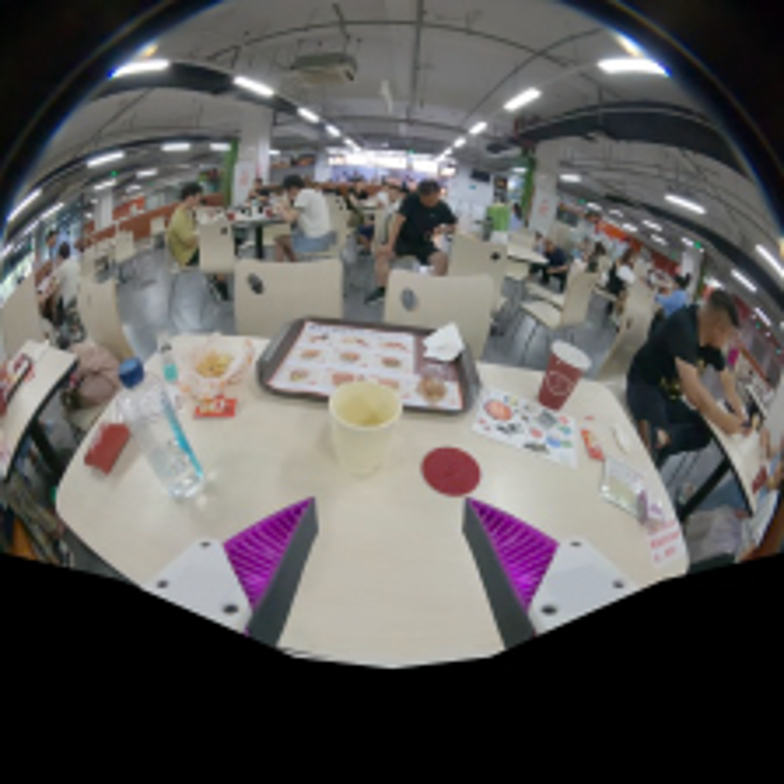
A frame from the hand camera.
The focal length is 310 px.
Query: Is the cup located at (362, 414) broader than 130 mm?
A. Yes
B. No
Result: B. No
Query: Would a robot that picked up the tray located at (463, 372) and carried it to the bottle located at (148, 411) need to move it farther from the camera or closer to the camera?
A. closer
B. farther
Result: A. closer
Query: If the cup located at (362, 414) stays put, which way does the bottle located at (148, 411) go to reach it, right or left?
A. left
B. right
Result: B. right
